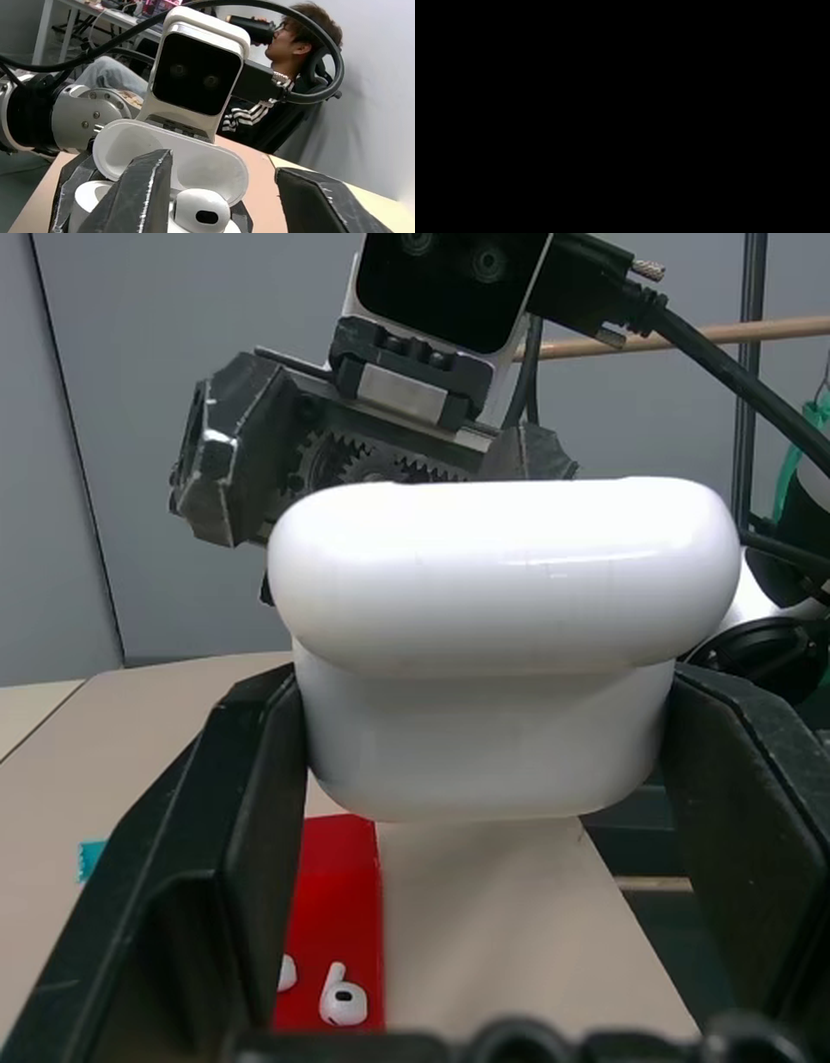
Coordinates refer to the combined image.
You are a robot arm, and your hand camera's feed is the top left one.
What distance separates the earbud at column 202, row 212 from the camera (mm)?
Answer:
I'd estimate 110 millimeters.
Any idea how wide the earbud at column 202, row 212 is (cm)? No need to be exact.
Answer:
That'd be about 2 centimeters.
